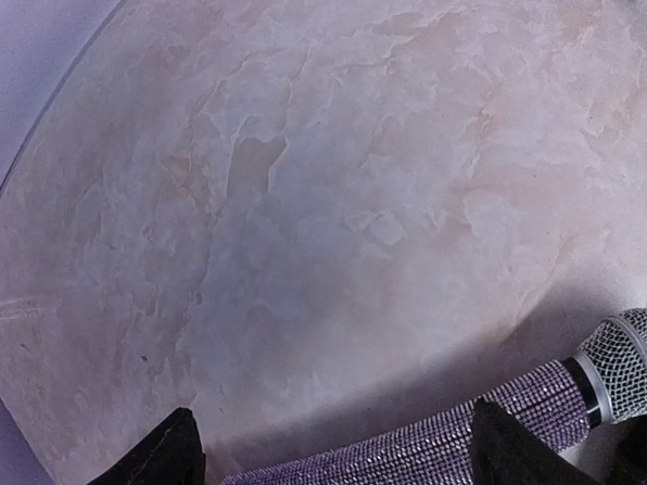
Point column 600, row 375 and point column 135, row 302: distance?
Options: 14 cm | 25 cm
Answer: 25 cm
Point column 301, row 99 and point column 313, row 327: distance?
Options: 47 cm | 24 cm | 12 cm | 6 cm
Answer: 12 cm
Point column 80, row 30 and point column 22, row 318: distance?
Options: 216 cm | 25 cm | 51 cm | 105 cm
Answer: 25 cm
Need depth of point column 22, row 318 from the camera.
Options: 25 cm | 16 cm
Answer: 25 cm
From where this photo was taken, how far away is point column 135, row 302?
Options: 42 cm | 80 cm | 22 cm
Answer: 22 cm
